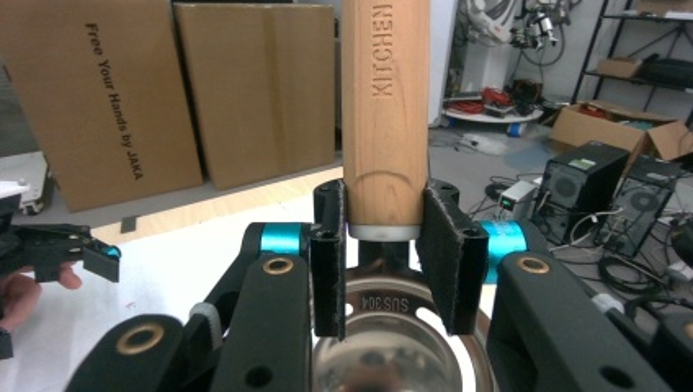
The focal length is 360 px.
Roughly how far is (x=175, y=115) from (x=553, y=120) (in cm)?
264.5

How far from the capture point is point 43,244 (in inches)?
12.83

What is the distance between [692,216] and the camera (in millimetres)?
1560

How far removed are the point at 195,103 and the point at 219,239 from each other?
142.0 cm

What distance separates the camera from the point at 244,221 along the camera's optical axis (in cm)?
54.7

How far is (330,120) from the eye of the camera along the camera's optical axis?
2.102m

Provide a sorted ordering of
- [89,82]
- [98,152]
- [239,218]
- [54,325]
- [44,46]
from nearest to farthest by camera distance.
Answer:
[54,325]
[239,218]
[44,46]
[89,82]
[98,152]

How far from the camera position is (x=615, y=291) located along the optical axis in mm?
1325

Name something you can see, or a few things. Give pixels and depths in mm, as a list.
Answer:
- brown cardboard box [100,98]: 1541 mm

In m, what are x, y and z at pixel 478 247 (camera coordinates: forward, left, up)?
(0.071, -0.026, -0.010)

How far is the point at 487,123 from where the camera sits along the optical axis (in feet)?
9.438

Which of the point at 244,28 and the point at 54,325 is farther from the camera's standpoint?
the point at 244,28

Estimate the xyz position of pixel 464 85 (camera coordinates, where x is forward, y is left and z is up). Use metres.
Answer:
(2.953, -0.989, 0.917)

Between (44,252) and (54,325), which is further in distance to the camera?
(54,325)

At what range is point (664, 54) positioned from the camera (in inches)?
92.15

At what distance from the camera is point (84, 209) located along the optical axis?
1705 millimetres

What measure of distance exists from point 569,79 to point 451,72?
904 millimetres

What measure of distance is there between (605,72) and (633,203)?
1.567 m
